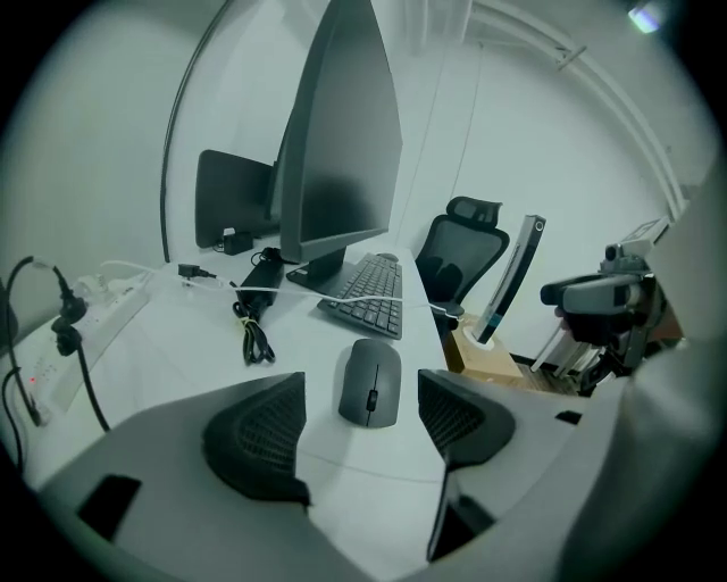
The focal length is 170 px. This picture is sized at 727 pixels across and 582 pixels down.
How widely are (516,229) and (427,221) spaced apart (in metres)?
0.740

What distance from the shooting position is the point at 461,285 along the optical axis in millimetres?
834

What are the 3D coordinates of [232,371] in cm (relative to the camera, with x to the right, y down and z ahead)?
(-13.6, 8.2, 14.1)

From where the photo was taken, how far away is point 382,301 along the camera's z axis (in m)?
0.316

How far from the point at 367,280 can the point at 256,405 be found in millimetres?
338

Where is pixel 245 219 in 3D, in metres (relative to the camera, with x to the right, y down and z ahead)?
(-0.359, -0.214, 0.435)

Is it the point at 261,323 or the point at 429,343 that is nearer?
the point at 261,323

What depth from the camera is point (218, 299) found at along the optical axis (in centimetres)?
21.8

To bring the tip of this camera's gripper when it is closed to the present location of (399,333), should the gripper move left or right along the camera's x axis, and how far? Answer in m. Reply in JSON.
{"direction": "right", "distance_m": 0.043}

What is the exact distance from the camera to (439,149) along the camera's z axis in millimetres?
977

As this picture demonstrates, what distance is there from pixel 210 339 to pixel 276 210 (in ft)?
1.112

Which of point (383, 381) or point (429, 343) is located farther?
point (429, 343)

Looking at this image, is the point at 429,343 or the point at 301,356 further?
the point at 429,343

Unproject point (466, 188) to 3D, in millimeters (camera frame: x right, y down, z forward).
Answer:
(742, -758, 1045)

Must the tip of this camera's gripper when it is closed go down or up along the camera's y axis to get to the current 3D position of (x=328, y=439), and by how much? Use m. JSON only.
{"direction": "down", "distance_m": 0.074}

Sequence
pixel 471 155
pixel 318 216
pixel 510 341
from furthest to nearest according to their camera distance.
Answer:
pixel 510 341, pixel 471 155, pixel 318 216

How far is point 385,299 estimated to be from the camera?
32.4 centimetres

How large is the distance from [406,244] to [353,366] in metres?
1.256

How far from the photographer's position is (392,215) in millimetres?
1229

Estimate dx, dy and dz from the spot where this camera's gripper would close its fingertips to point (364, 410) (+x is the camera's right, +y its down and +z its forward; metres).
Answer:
(-0.009, 0.054, 0.025)

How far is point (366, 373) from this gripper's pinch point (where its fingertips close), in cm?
5.8

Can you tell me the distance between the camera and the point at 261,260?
323mm

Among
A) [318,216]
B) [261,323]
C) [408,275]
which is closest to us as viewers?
[318,216]

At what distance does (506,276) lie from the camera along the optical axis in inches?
33.74

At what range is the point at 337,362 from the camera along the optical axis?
19.9 cm

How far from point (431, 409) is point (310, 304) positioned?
0.841ft

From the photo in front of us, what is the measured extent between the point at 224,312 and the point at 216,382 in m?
0.115
